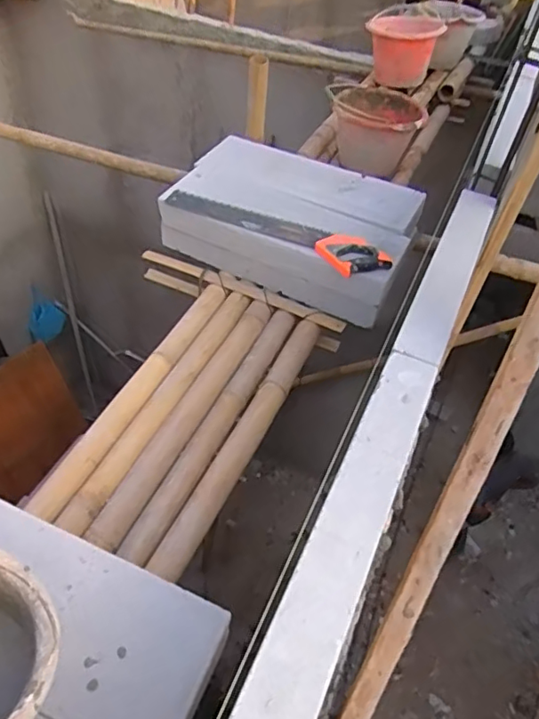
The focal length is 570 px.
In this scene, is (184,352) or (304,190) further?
(304,190)

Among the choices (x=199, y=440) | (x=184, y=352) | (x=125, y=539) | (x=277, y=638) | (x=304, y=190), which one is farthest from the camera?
(x=304, y=190)

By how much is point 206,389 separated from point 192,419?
8.2cm

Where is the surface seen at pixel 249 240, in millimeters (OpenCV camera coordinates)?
(-46, -275, 1309)

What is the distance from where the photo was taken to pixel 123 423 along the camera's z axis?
1.108m

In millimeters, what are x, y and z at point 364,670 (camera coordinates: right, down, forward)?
(139, 457, 832)

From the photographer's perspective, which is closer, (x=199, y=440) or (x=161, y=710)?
(x=161, y=710)

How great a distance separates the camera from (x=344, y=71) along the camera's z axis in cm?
256.8

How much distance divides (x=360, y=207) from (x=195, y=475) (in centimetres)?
76.2

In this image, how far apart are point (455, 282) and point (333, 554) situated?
1.888ft

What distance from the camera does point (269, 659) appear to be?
1.809 ft

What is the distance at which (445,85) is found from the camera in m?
2.083

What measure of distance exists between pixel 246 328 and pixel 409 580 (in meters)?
0.680

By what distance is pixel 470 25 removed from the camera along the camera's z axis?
6.658 ft

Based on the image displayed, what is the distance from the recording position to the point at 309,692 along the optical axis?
537 millimetres

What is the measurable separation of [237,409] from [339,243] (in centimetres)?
43.3

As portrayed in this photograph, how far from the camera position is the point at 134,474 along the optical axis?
104.2 centimetres

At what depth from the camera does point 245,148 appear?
153.3 centimetres

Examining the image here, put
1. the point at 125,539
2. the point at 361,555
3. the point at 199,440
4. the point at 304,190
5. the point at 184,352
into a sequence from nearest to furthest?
the point at 361,555, the point at 125,539, the point at 199,440, the point at 184,352, the point at 304,190

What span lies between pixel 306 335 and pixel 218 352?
0.694ft

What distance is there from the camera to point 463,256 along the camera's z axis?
1.036 metres

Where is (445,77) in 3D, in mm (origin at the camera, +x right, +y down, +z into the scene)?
(664, -1065, 2137)
